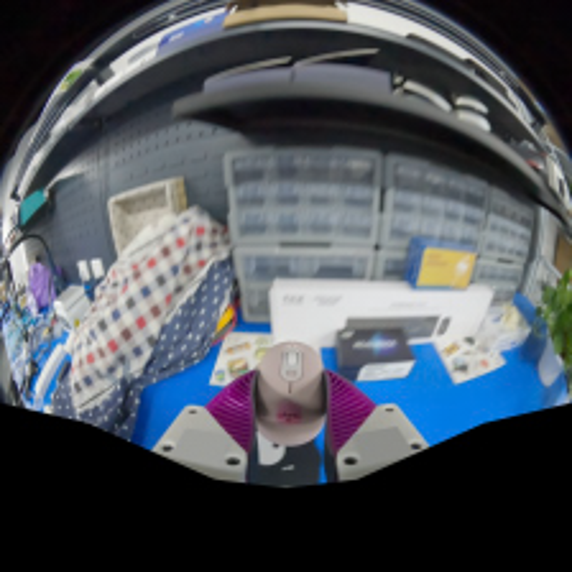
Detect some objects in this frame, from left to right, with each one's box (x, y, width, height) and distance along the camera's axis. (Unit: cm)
- navy polka dot cloth: [54, 260, 181, 179]; 39.0 cm
- checkered cloth: [69, 207, 161, 204]; 29.7 cm
- sticker sheet: [209, 332, 64, 54]; 45.3 cm
- white keyboard box: [268, 278, 225, 72]; 42.3 cm
- black box: [337, 327, 79, 53]; 37.4 cm
- yellow and blue box: [406, 237, 72, 52]; 35.0 cm

